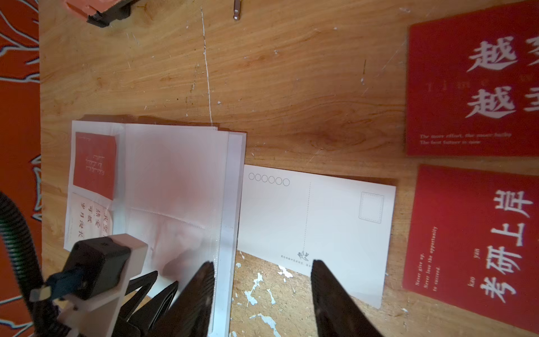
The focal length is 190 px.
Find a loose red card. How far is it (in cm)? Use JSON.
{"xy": [472, 233], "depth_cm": 13.1}
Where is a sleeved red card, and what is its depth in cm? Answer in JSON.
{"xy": [95, 163], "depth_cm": 32.4}
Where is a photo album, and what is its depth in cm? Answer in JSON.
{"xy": [175, 175], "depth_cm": 25.7}
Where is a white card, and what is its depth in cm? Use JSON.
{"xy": [321, 227], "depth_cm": 17.6}
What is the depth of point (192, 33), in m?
0.244
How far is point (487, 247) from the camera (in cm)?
12.8
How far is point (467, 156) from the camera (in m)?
0.132
